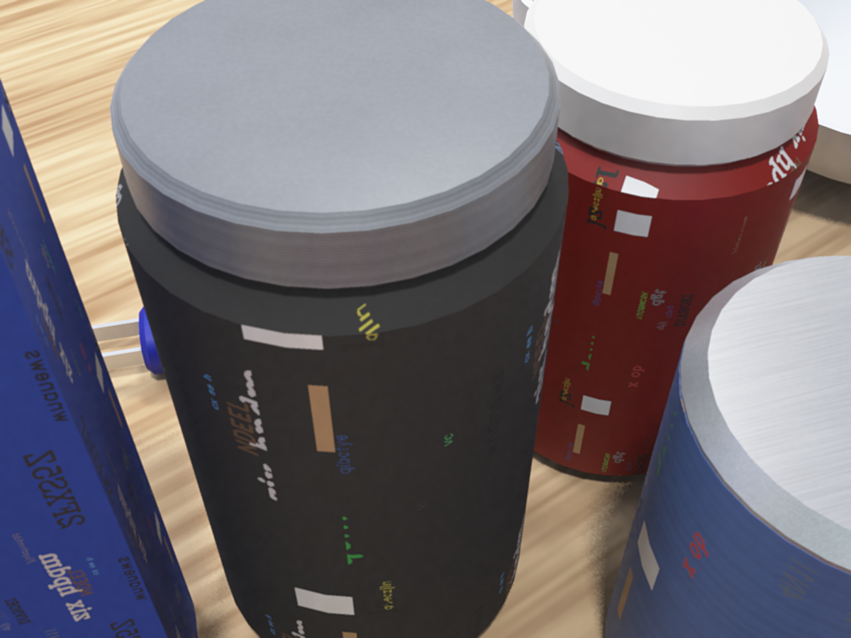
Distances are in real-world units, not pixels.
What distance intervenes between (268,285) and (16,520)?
5.3 centimetres

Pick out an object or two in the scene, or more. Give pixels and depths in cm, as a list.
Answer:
- jar (662, 195): 20.6 cm

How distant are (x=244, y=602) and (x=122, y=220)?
11.3 centimetres

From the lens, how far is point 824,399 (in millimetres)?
167

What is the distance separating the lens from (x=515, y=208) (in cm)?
15.2

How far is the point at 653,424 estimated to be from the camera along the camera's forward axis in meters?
0.264

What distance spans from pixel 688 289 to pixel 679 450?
6.1 cm

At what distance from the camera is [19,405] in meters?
0.134

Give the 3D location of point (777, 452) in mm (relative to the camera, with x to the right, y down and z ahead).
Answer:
(57, 22, 159)

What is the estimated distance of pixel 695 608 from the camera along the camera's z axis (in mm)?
185

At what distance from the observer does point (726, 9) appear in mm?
220

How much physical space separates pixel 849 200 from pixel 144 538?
0.296 m

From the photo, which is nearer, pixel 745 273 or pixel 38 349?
pixel 38 349

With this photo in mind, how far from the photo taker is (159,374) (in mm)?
314

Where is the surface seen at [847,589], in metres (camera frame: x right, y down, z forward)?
(0.065, 0.042, 0.152)

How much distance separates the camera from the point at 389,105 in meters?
0.155

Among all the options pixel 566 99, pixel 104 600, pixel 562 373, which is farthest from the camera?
pixel 562 373

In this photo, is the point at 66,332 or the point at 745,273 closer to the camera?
the point at 66,332
